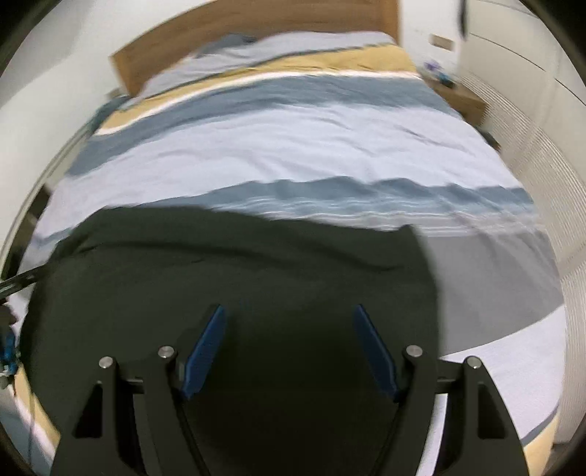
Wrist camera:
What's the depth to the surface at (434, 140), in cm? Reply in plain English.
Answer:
Measured from the camera, the surface at (434, 140) is 36.7 cm away.
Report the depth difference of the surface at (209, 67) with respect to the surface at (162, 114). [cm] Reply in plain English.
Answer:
Compared with the surface at (162, 114), the surface at (209, 67) is farther from the lens by 11.4 cm.
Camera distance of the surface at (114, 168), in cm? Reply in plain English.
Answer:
Measured from the camera, the surface at (114, 168) is 52.2 cm away.
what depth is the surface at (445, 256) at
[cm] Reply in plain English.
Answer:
The surface at (445, 256) has a depth from the camera of 23.6 cm.
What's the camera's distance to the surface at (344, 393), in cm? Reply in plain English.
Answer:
The depth at the surface at (344, 393) is 10.1 cm.
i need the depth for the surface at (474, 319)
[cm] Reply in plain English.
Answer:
From the lens, the surface at (474, 319) is about 19.0 cm away.
